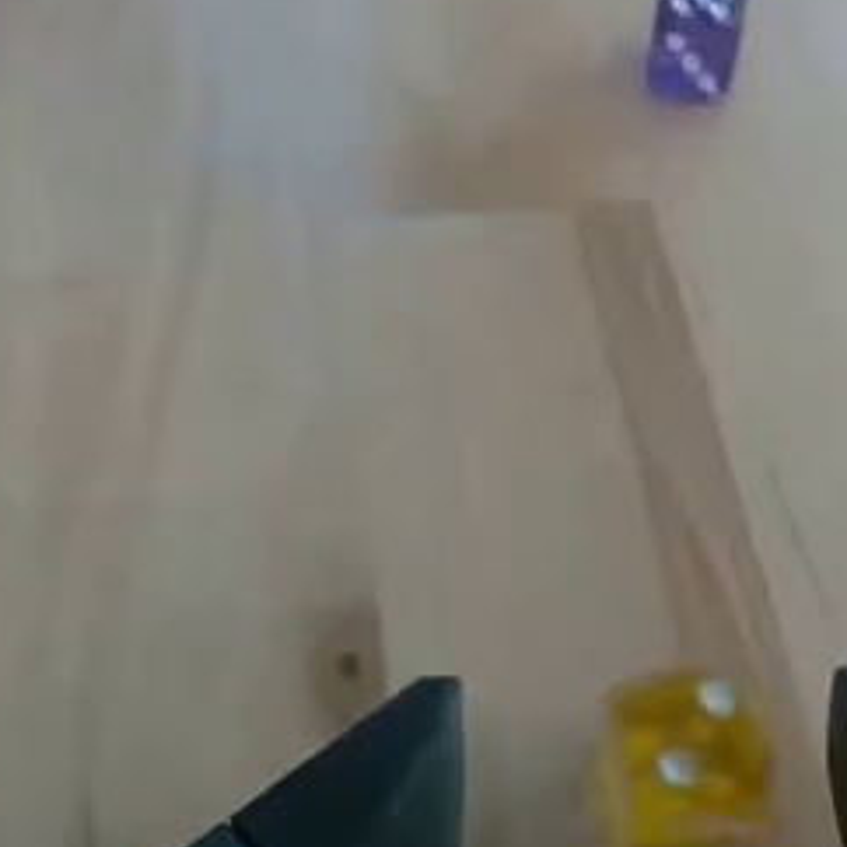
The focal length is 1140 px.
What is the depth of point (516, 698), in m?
0.12
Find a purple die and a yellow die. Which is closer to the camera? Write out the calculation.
Purple die: at (698, 29), depth ≈ 17.1 cm
Yellow die: at (680, 771), depth ≈ 11.3 cm
Comparison: 11.3 < 17.1
Closer: yellow die
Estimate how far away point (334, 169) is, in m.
0.16
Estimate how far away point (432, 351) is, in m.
0.15
